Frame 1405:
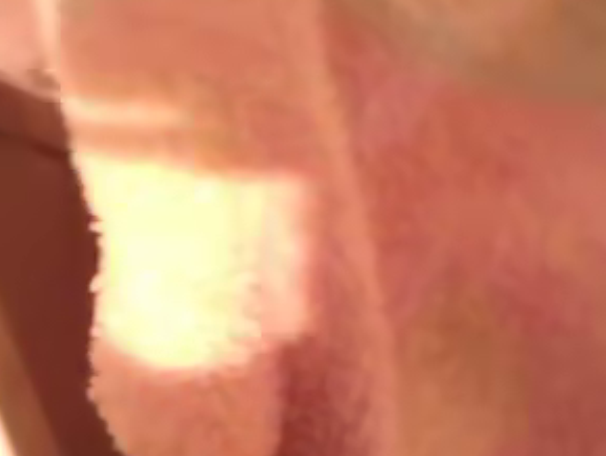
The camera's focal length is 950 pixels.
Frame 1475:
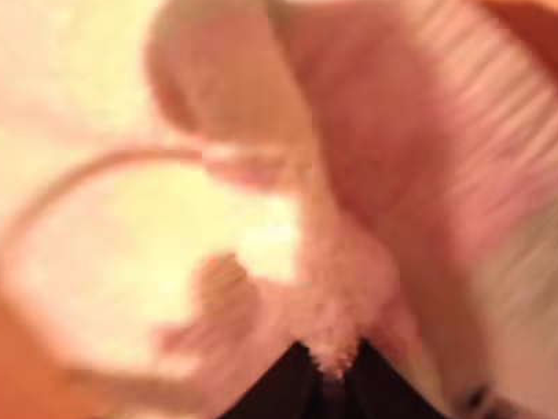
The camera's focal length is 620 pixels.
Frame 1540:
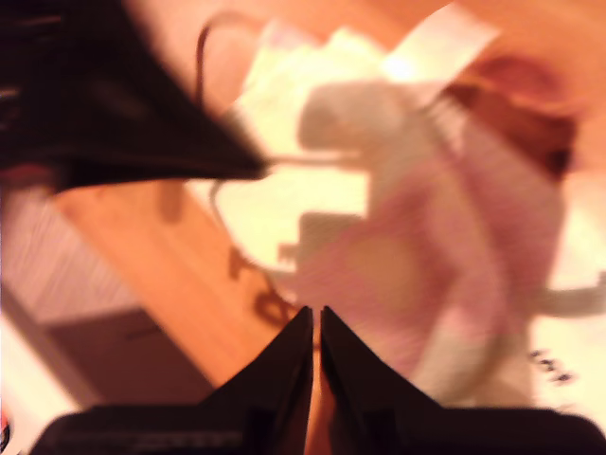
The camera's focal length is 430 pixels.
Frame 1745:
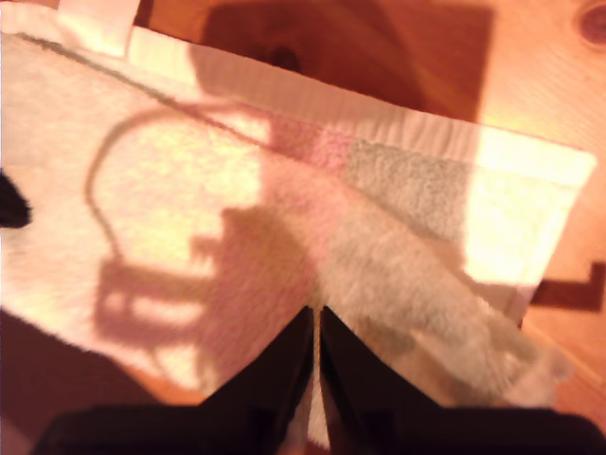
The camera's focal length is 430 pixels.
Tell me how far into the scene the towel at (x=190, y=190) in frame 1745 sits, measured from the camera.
Looks like 168 mm.
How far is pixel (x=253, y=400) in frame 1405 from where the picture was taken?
Roughly 129 mm.
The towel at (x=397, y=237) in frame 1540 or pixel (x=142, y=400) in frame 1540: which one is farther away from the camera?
Probably pixel (x=142, y=400) in frame 1540.
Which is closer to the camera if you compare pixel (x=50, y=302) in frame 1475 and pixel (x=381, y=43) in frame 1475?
Pixel (x=381, y=43) in frame 1475 is nearer the lens.
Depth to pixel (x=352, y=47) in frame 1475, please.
Looks like 154 mm.
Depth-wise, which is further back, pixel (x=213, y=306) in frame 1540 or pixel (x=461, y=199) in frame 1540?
The farther one is pixel (x=213, y=306) in frame 1540.
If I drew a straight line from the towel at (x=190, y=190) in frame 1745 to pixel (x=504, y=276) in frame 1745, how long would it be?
Straight line: 120 mm.
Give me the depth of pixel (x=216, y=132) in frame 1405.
It's 150 mm away.
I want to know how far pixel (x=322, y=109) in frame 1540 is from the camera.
Its depth is about 217 mm.
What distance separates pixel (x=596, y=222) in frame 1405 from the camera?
173 mm or so.
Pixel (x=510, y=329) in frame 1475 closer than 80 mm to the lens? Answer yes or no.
No
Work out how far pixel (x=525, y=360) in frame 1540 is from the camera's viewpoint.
Roughly 201 mm from the viewpoint.
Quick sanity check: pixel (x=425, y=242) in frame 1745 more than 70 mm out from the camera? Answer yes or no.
Yes
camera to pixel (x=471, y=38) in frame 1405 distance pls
Depth: 173 mm.
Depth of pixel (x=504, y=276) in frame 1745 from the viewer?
152 mm, roughly.
